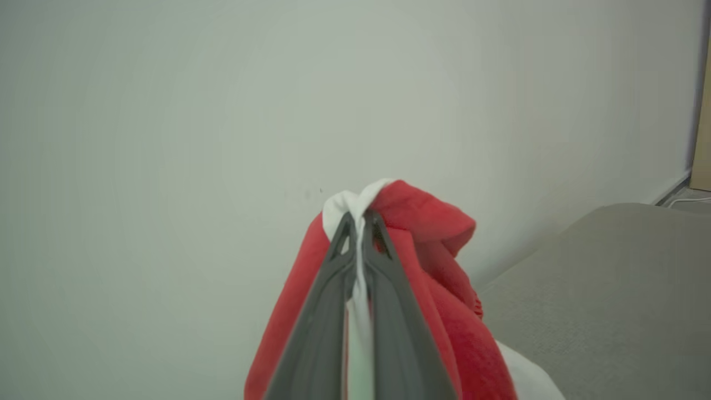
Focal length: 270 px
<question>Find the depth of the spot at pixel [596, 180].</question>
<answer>65.1 cm.</answer>
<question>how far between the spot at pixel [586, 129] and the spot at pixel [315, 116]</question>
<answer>63.7 cm.</answer>
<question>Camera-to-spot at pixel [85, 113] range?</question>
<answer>31.5 cm.</answer>
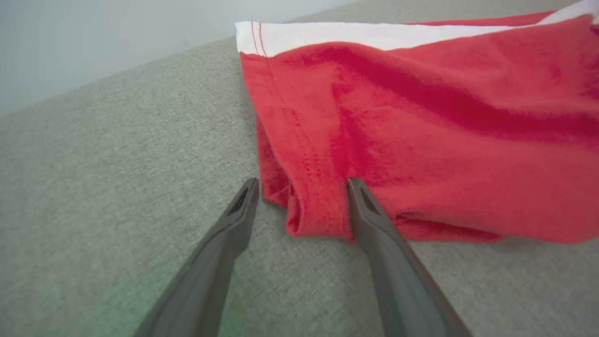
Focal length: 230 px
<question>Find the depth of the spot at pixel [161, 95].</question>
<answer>14.6 cm.</answer>
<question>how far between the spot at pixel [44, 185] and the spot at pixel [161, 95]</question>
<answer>7.7 cm.</answer>
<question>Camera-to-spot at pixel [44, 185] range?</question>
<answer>10.0 cm.</answer>
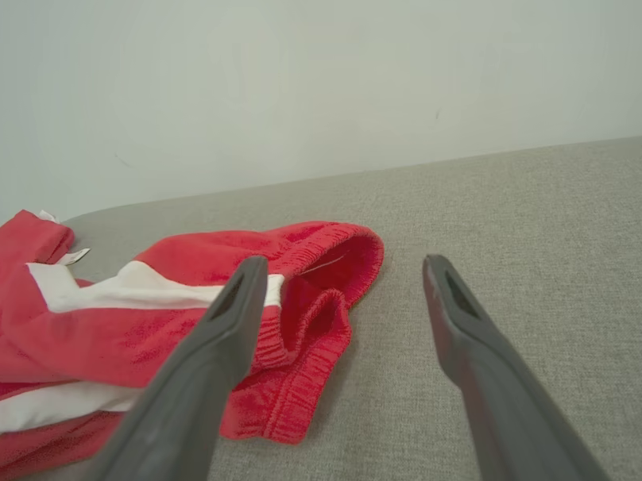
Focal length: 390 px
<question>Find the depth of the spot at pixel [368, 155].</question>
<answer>55.5 cm.</answer>
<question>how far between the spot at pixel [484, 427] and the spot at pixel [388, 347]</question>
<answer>13.2 cm.</answer>
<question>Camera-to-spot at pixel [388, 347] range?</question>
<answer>19.7 cm.</answer>
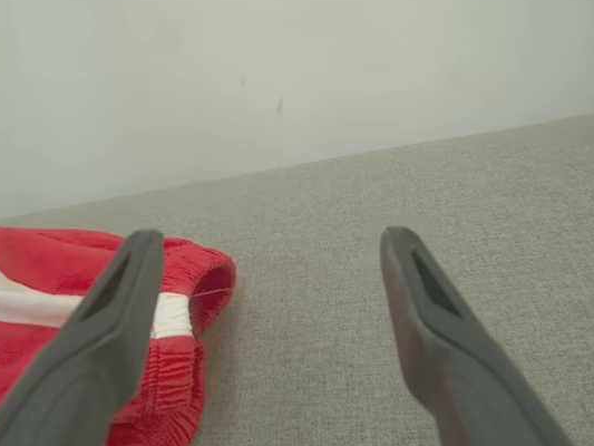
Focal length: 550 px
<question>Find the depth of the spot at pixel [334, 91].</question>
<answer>53.6 cm.</answer>
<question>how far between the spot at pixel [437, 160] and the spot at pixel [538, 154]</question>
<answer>6.3 cm.</answer>
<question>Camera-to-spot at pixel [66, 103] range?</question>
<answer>56.3 cm.</answer>
